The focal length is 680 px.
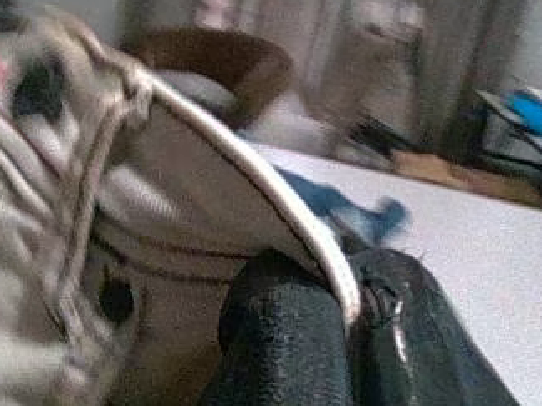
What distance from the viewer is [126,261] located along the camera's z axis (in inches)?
4.28

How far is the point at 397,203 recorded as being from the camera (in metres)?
0.925

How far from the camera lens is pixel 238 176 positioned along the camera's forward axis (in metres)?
0.104

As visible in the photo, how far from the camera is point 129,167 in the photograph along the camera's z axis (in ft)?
0.330

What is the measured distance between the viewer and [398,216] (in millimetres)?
888
